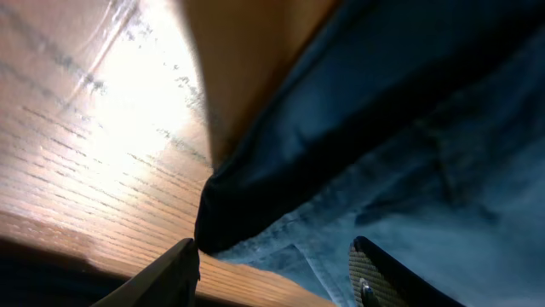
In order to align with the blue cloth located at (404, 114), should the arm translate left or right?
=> right
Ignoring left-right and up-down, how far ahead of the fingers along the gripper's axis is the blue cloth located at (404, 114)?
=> 1.6 centimeters
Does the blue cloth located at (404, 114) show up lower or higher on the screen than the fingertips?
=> higher
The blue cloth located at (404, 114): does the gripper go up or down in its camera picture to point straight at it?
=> up
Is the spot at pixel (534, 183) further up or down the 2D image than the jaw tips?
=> up
